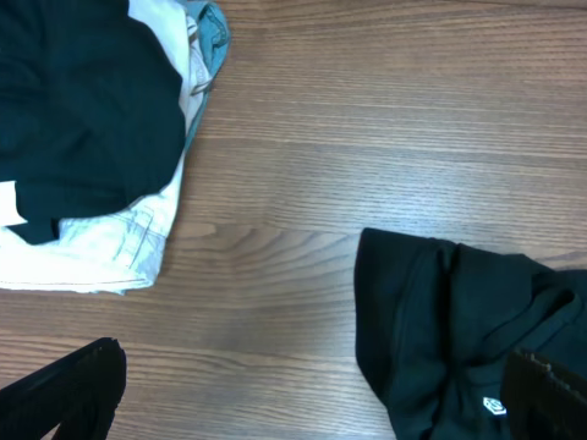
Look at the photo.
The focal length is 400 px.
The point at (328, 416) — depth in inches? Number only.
15.0
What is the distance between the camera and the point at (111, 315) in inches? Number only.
15.9
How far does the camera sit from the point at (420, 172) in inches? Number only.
15.6
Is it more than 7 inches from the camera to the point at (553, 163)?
yes
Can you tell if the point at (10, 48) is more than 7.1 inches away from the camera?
yes
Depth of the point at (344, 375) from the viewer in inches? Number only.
15.1
